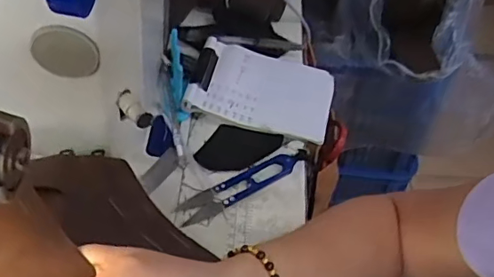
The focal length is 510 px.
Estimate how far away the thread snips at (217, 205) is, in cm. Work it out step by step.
Endpoints: (181, 211), (304, 150)
True size ≈ 12.6 cm
Size in pixels = √((304 - 181)² + (211 - 150)²) = 137 px
Distance from the camera = focal length × true size / size in pixels = 510 × 12.6 / 137 = 46.9 cm
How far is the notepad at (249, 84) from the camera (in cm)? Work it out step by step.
Endpoints: (194, 72), (329, 113)
True size ≈ 14.7 cm
Size in pixels = √((329 - 194)² + (113 - 72)²) = 141 px
Distance from the camera = focal length × true size / size in pixels = 510 × 14.7 / 141 = 53.2 cm
